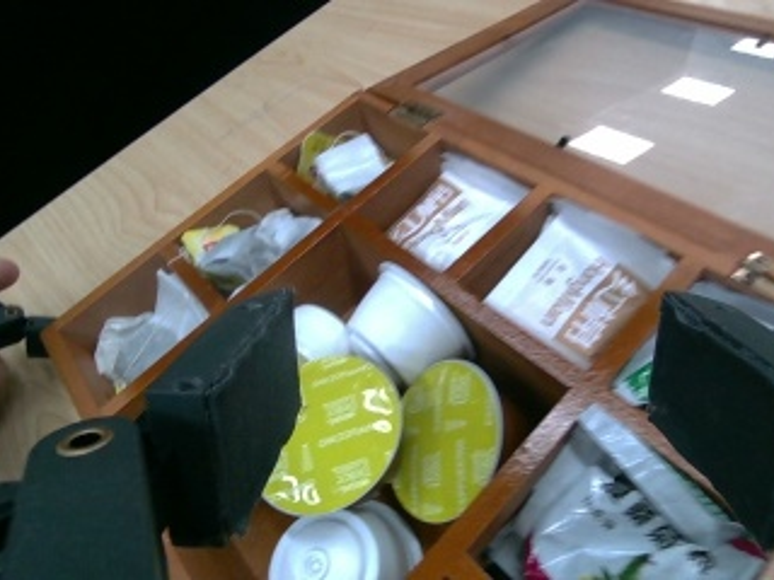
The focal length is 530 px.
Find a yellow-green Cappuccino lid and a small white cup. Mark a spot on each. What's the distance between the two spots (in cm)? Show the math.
Yellow-green Cappuccino lid: pixel (337, 453), depth ~ 16.2 cm
Small white cup: pixel (405, 332), depth ~ 19.4 cm
Offset across the image ~ 4.0 cm
Depth offset = 19.4 - 16.2 = 3.2 cm
Total distance = sqrt(offset across the image**2 + depth offset**2) = sqrt(4.0**2 + 3.2**2) = 5.1 cm
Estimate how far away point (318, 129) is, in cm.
26.9
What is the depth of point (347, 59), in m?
0.400
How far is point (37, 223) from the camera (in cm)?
37.1
